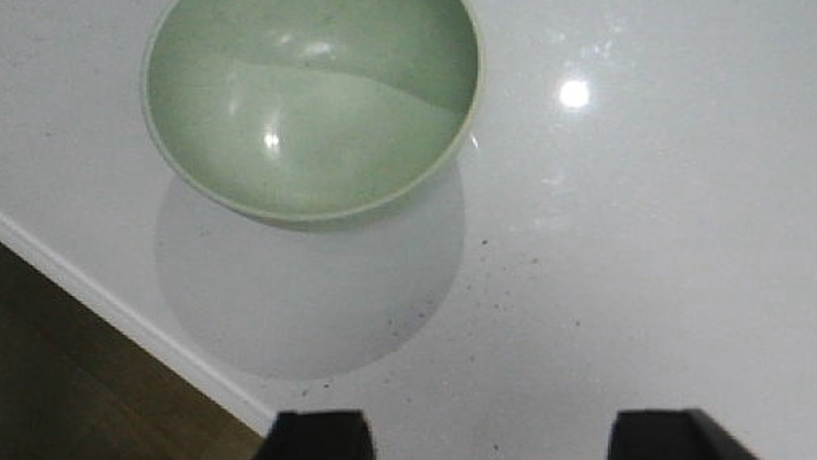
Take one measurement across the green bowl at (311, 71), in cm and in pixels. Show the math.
Actual size: about 12.9 cm
Edges: (143, 75), (478, 75)
Apparent size = 478 - 143 = 335 px
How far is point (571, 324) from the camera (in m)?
0.339
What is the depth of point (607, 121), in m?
0.373
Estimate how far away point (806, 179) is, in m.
0.362
